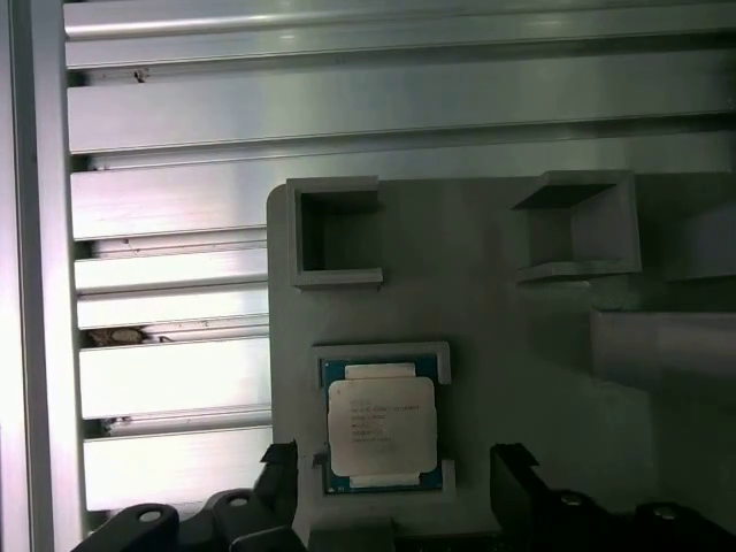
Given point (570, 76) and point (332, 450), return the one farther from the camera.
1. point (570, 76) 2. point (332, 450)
1
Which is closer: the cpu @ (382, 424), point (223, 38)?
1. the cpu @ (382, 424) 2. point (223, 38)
1
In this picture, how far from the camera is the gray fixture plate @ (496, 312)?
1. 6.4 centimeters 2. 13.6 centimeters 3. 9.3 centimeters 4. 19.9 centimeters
4
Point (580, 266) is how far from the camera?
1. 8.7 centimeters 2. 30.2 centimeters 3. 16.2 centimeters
3
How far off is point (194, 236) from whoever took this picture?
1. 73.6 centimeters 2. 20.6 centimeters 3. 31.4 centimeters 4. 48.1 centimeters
2
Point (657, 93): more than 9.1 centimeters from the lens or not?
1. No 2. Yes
2
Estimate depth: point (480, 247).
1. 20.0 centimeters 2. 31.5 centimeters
1
